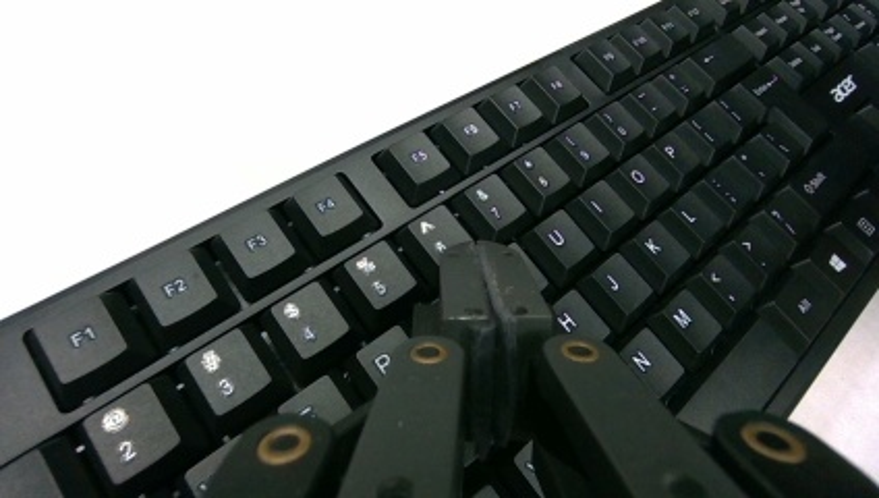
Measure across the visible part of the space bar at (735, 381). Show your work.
Real span ≈ 1.6 cm
Opposite edges: (717, 365), (764, 406)
Span in pixels = √((764 - 717)² + (406 - 365)²) = 62 px
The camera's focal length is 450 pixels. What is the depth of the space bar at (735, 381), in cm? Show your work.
Distance = focal length × real span / span in pixels = 450 × 1.6 / 62 = 11.6 cm
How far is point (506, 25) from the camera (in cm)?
19.2
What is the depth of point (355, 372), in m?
0.10
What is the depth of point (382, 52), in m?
0.17
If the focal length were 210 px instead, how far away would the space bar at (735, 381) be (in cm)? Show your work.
Distance = focal length × real span / span in pixels = 210 × 1.6 / 62 = 5.4 cm
